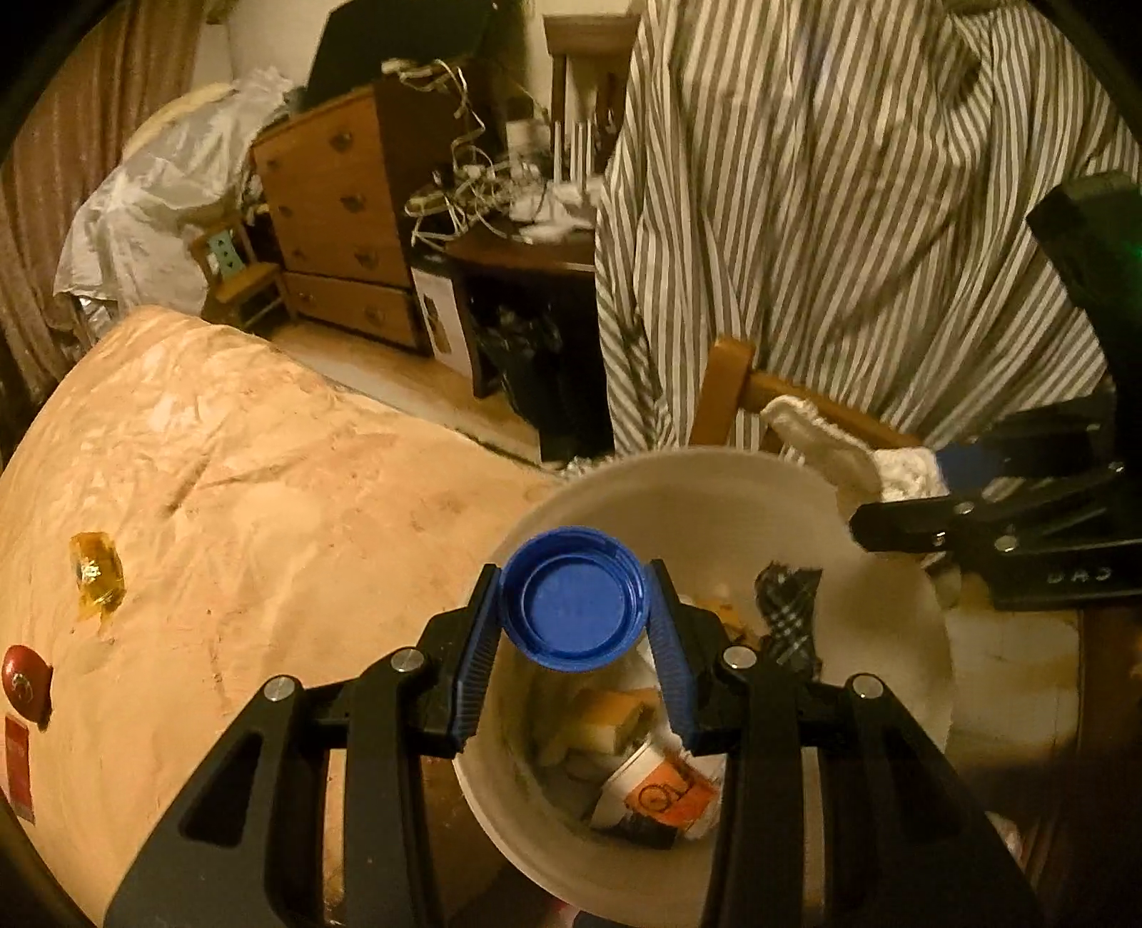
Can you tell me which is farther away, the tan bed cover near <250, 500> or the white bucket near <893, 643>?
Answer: Looks like the tan bed cover.
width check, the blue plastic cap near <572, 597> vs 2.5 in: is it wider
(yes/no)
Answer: No
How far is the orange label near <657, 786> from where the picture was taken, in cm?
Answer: About 24.5 cm from the camera.
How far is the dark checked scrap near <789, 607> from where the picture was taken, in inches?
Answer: Somewhere near 10.8 in.
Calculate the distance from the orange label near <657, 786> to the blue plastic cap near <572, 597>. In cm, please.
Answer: About 23.5 cm apart.
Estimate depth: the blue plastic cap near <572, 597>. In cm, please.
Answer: The blue plastic cap near <572, 597> sits about 11.6 cm away.
